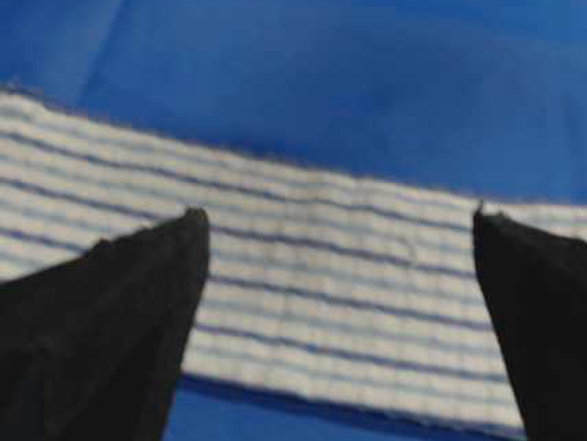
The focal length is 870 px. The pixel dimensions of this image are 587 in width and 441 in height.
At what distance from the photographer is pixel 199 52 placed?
515mm

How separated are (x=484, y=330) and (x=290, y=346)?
0.09 m

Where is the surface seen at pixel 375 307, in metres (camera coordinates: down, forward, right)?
(0.040, 0.401, 0.037)

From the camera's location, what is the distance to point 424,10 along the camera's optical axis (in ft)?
1.83

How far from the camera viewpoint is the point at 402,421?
14.50 inches

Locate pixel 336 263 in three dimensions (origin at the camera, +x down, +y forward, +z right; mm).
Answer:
(20, 415, 21)

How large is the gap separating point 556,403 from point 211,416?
25.3 centimetres

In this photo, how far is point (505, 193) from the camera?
1.501 ft

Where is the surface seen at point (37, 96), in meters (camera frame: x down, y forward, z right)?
(-0.068, 0.479, -0.140)

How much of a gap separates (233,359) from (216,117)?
0.15 metres

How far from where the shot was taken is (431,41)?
538 millimetres

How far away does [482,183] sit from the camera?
46.1cm

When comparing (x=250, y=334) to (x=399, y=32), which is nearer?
(x=250, y=334)

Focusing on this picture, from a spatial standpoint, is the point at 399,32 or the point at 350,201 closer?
the point at 350,201

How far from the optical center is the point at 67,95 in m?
0.48

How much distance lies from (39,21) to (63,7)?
19mm

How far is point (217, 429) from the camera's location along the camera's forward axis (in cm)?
36.0

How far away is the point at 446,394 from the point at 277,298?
0.09 m

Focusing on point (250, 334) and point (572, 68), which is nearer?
point (250, 334)

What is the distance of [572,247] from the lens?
0.13 metres

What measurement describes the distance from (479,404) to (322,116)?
0.622ft
